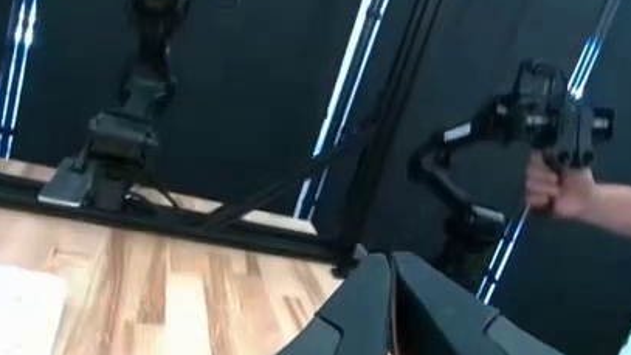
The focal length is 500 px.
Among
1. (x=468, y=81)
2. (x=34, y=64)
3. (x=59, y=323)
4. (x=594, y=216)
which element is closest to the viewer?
(x=59, y=323)

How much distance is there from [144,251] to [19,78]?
89.0 centimetres

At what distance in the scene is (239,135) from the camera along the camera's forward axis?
1439 mm

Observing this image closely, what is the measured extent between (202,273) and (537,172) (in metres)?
0.48

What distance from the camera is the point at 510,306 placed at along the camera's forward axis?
1993mm

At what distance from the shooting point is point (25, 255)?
60.0 centimetres

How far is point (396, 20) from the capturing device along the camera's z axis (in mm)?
1423

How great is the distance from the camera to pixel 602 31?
6.037 ft

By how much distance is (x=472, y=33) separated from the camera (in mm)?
1718

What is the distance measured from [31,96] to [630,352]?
9.085 ft

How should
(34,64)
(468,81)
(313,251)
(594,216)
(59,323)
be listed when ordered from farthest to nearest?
(468,81), (34,64), (313,251), (594,216), (59,323)

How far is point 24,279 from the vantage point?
0.50 meters

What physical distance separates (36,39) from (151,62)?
0.77 metres

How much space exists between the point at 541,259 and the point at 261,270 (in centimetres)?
157.7

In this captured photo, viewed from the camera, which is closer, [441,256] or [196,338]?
[196,338]

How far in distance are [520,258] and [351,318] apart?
204.7 centimetres

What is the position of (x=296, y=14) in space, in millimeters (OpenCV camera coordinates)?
(-48, -440, 1379)

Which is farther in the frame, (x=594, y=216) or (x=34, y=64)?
(x=34, y=64)

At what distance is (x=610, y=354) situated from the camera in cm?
221.6

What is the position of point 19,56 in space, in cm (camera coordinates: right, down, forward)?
(-73.9, -30.2, 131.0)

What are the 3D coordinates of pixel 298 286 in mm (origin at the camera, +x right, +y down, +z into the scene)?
(-24, 157, 724)

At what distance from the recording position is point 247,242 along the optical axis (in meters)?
0.79

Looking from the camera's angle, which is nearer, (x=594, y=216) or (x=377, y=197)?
(x=594, y=216)
